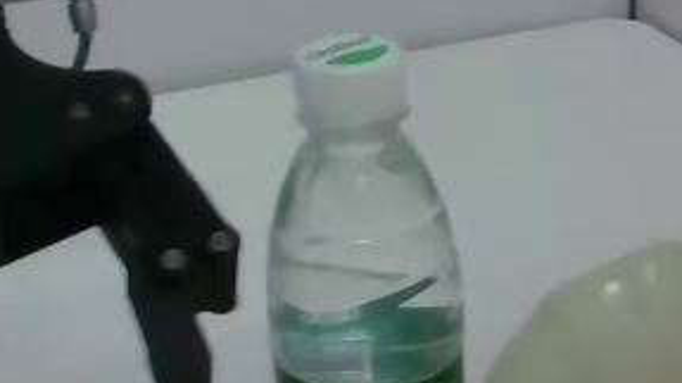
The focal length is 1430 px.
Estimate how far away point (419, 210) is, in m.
0.417
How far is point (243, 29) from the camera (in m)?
0.883
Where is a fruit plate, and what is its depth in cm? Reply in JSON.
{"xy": [647, 358], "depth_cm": 52.5}
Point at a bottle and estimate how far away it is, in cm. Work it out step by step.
Pixel: (367, 327)
Opposite edges: (272, 320), (462, 316)
Size in pixels = √((462 - 272)² + (320 - 316)²) = 190 px
Actual size ≈ 5.7 cm
Distance = focal length × actual size / size in pixels = 1430 × 5.7 / 190 = 42.9 cm
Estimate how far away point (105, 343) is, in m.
0.614
